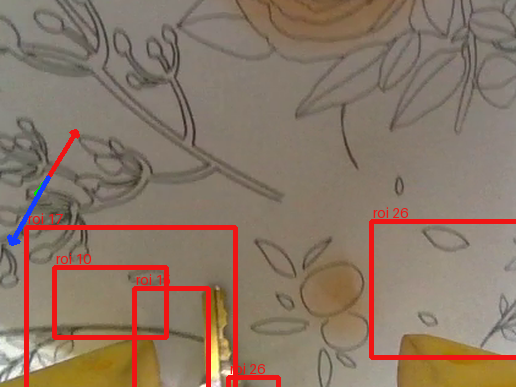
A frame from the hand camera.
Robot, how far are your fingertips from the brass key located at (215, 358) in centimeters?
1.3 centimeters

